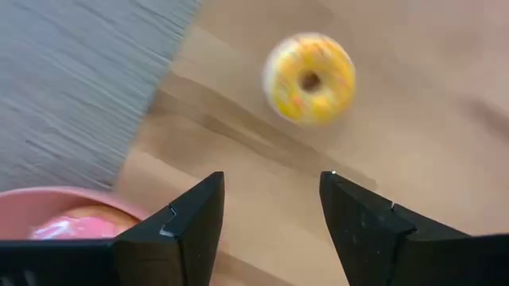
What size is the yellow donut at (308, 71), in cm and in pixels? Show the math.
Physical span: about 4.9 cm
Edges: (263, 78), (355, 78)
Span in the image = 355 - 263 = 92 px
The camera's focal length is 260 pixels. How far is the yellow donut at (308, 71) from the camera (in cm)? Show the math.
Depth = focal length * physical span / span in the image = 260 * 4.9 / 92 = 13.8 cm
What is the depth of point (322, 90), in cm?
14.2
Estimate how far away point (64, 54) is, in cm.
15.8
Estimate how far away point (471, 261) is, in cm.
4.3
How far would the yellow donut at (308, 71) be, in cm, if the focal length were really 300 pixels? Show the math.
Depth = focal length * physical span / span in the image = 300 * 4.9 / 92 = 16.0 cm
